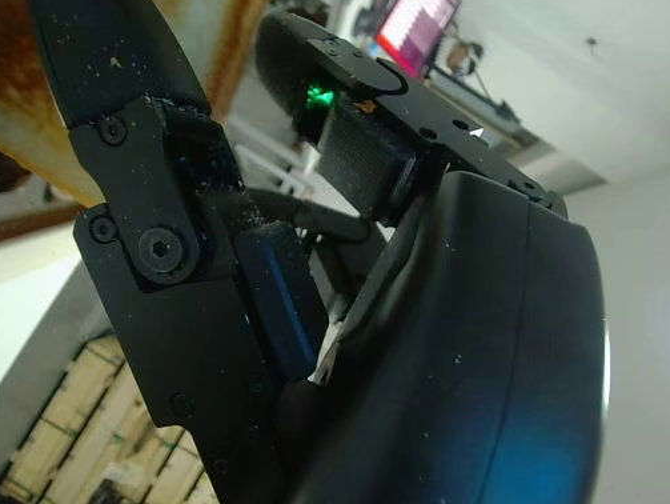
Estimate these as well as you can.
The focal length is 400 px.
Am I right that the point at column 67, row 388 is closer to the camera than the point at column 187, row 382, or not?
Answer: no
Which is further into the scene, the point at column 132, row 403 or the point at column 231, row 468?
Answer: the point at column 132, row 403
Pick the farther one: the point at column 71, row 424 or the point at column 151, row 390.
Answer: the point at column 71, row 424
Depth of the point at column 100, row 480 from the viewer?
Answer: roughly 1.89 meters
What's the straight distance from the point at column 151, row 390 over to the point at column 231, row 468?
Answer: roughly 0.02 meters
